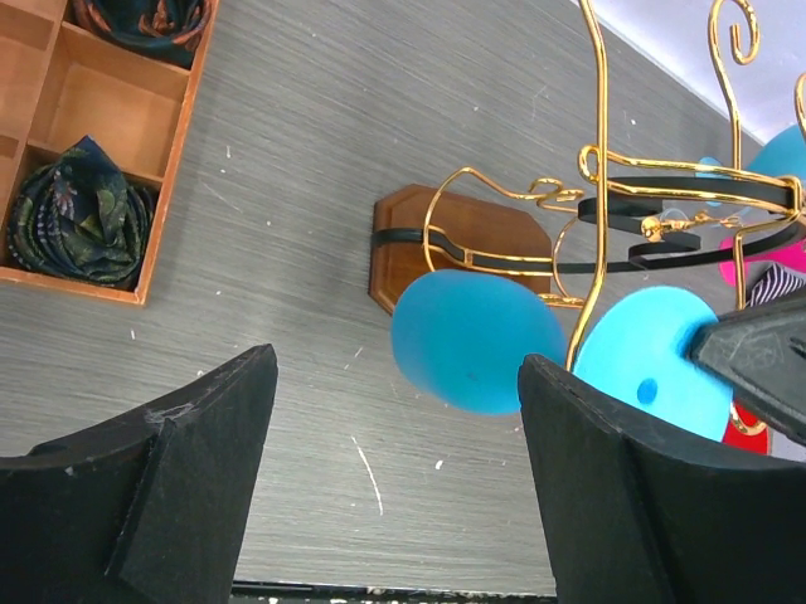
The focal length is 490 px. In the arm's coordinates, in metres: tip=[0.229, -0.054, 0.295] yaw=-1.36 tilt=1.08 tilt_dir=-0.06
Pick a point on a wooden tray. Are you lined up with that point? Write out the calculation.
Wooden tray: pixel (71, 84)
Spot straight below the gripper: (241, 366)
Error right in the picture ≈ -0.134 m
Error up in the picture ≈ 0.204 m
Picture right, in the arm's axes = (cos(yaw), sin(yaw)) = (cos(-1.36), sin(-1.36)) = (0.209, -0.978)
Picture up, in the arm's axes = (-sin(yaw), cos(yaw)) = (0.978, 0.209)
Move = error right × picture right + error up × picture up = -0.134 × (0.209, -0.978) + 0.204 × (0.978, 0.209) = (0.172, 0.174) m
New position = tip + move = (0.229, -0.054) + (0.172, 0.174) = (0.401, 0.120) m
Length of the move = √(0.172² + 0.174²) = 0.245 m
Lined up (within 0.02 m)? 0.245 ≥ 0.02, so no
